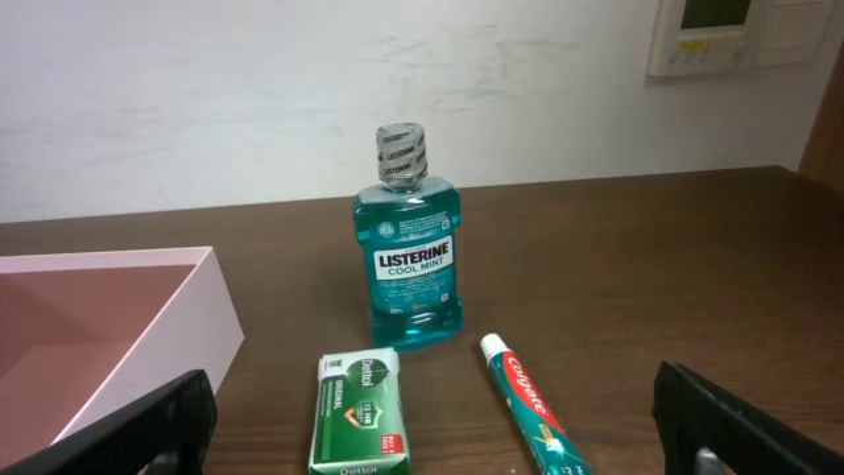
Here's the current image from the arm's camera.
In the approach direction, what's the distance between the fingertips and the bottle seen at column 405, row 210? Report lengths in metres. Looks like 0.196m.
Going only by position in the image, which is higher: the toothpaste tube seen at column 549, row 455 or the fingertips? The fingertips are higher in the image.
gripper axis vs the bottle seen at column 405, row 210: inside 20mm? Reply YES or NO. NO
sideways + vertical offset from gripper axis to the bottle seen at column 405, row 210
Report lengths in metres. Move the gripper 0.010m left and 0.032m down.
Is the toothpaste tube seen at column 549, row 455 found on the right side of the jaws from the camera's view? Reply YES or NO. YES
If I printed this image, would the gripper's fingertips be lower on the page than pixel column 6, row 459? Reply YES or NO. NO.
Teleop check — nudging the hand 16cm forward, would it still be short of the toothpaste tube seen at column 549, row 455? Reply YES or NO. NO
